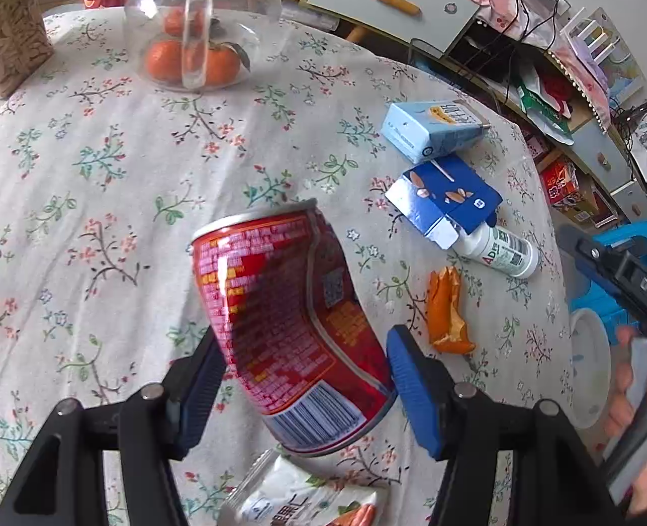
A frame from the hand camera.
In camera coordinates, the spot at pixel column 550, row 337 has a depth of 26.9cm.
The spot at pixel column 234, row 193 lies at roughly 19.1cm from the camera.
Of the pair the spot at pixel column 460, row 202 and the spot at pixel column 137, row 184, the one farther out is the spot at pixel column 460, row 202.
The distance from the camera to the spot at pixel column 240, row 280 is 8.1cm.
Seen from the camera, the spot at pixel column 309, row 364 lies at a depth of 9.4cm.
Seen from the camera, the spot at pixel column 183, row 302 lies at a depth of 16.1cm.
The spot at pixel column 460, row 202 and the spot at pixel column 309, row 364 are 19.4cm apart.
